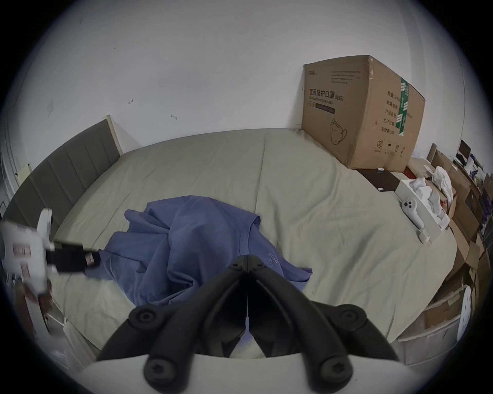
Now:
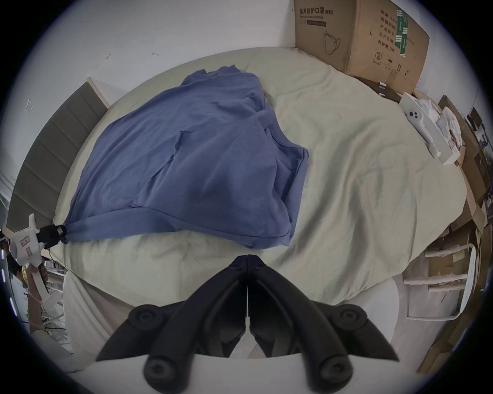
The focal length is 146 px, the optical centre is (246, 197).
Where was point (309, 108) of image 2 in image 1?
[318, 235]
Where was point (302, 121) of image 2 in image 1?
[312, 254]
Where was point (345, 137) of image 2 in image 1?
[345, 265]
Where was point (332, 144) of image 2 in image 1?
[333, 276]
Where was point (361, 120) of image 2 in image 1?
[360, 238]
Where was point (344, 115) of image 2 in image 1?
[346, 237]
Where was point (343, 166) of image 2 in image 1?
[339, 296]
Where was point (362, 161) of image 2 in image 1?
[355, 286]
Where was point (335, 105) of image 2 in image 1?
[340, 225]
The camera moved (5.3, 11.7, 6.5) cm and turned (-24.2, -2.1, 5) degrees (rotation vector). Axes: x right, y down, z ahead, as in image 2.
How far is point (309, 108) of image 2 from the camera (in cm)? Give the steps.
Same point in image 1: (318, 235)
Lens distortion: too large to triangulate
Depth: about 23.4 cm
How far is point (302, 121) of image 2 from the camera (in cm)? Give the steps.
Same point in image 1: (312, 254)
Lens distortion: too large to triangulate
Depth: about 21.8 cm
